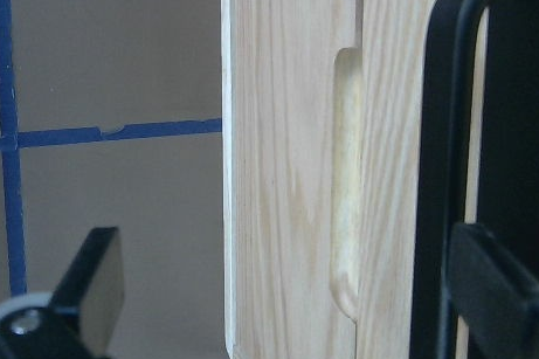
The gripper is lined up with the handle seen at (x=449, y=184) once it moves 43 mm right and 22 mm up.
The in-plane displacement between the gripper axis and the drawer seen at (x=394, y=7) amounts to 43 mm right and 66 mm up.
